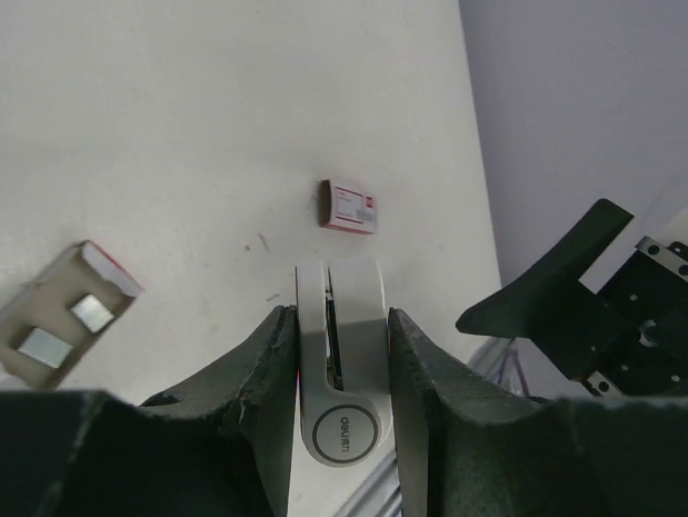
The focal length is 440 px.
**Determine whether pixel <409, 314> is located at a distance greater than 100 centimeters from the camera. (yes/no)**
no

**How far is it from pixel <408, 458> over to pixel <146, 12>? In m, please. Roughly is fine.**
0.28 meters

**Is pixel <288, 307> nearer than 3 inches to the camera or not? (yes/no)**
no

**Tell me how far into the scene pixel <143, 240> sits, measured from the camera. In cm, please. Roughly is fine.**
24 centimeters

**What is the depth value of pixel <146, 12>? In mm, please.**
255 millimeters

